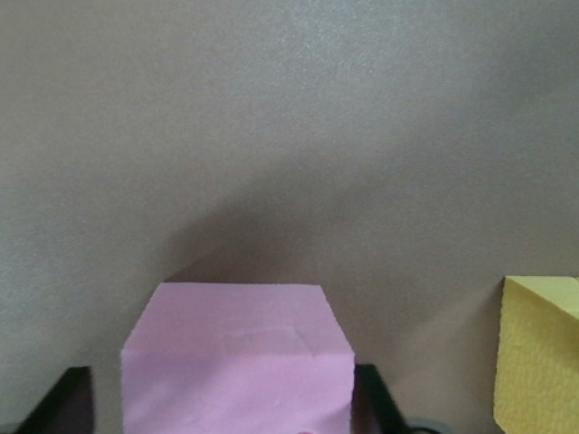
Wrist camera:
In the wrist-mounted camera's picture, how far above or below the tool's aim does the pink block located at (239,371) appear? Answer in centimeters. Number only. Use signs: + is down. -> -1.8
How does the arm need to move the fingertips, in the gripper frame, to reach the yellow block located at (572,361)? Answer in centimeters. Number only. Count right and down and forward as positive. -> (11.2, -1.1, -1.3)
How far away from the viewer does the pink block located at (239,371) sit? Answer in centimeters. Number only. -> 13.0
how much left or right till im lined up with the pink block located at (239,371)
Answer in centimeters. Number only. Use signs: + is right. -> 0.6
